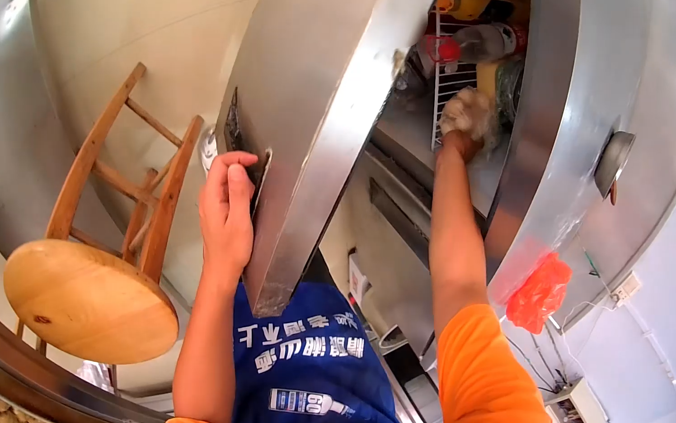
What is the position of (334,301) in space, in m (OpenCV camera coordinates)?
(-0.008, 0.220, 0.654)

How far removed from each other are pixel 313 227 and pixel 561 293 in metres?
0.891

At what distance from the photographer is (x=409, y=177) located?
67.0 centimetres

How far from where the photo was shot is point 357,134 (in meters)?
0.210

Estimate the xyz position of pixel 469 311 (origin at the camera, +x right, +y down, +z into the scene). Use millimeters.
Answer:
(167, 128, 308)

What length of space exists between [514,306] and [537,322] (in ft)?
0.354

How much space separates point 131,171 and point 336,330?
2.618 ft

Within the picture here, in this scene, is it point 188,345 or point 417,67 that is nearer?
point 188,345

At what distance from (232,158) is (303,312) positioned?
40.6 centimetres

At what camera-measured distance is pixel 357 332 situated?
58.5 centimetres

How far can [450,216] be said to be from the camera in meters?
0.421

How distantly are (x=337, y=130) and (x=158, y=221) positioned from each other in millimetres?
357

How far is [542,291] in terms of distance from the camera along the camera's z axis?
0.675 m

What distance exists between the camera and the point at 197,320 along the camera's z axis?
29.1 centimetres

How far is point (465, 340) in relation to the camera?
278 millimetres

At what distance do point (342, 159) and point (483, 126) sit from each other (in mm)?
493

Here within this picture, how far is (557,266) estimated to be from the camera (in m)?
0.660

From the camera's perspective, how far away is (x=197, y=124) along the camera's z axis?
0.714 meters

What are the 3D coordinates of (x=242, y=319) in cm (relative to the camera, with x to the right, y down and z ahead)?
(-18.9, 21.6, 49.9)
